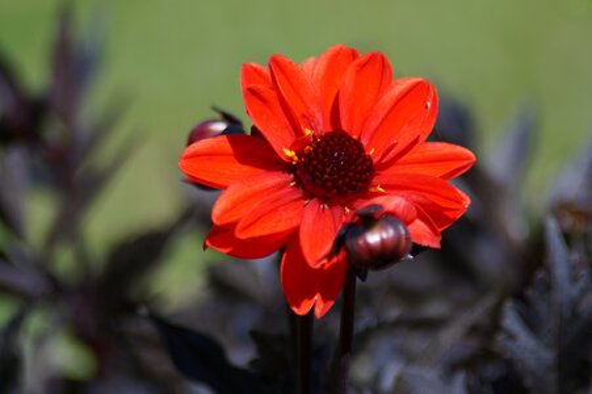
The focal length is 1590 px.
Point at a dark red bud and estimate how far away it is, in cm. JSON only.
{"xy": [377, 242], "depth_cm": 43.2}
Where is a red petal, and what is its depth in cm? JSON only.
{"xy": [227, 159], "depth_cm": 47.0}
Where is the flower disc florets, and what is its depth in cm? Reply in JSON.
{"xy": [334, 166], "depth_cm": 46.8}
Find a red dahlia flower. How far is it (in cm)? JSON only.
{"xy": [327, 166], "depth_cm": 47.3}
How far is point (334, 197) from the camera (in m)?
0.476
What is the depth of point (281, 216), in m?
0.460
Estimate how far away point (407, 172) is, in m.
0.471
